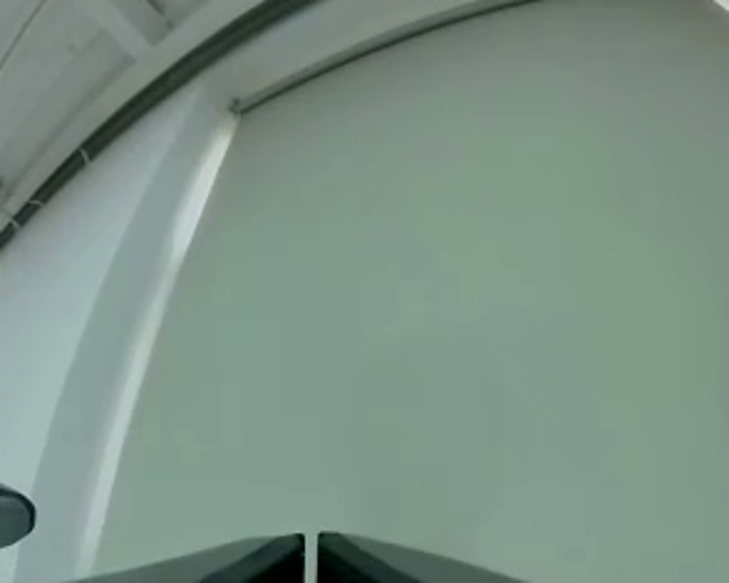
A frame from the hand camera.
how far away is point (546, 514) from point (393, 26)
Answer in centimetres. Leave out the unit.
147.3
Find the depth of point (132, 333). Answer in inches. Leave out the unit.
33.5
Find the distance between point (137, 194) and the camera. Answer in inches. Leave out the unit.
40.4
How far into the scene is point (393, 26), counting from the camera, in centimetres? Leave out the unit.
123.3
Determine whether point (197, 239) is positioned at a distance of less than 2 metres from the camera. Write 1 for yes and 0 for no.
1
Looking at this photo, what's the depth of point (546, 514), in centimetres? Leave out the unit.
38.0
